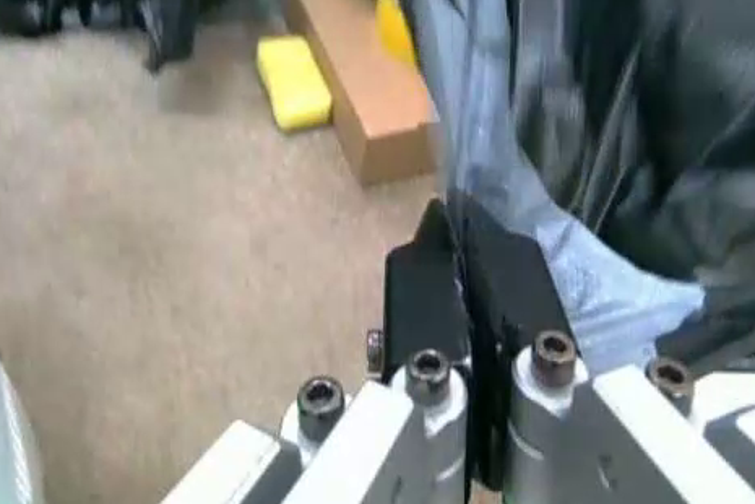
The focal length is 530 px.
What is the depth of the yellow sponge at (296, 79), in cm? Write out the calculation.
Actual size ≈ 7.0 cm
Edge pixels: (266, 91), (321, 71)
Size in pixels = √((321 − 266)² + (91 − 71)²) = 59 px
Distance = focal length × actual size / size in pixels = 530 × 7.0 / 59 = 62.9 cm
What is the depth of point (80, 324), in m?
0.448
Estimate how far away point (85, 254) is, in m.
0.485
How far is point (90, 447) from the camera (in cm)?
39.8
